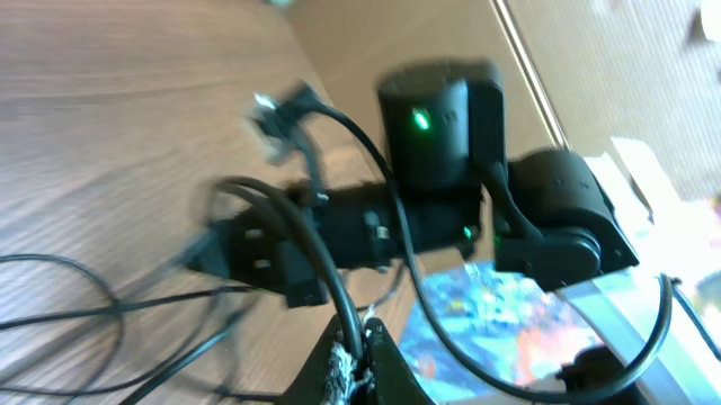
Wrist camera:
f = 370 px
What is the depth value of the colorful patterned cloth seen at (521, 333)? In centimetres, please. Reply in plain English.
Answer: About 104 cm from the camera.
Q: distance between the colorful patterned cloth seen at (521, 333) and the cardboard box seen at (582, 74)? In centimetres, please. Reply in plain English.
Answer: Best guess: 70 cm.
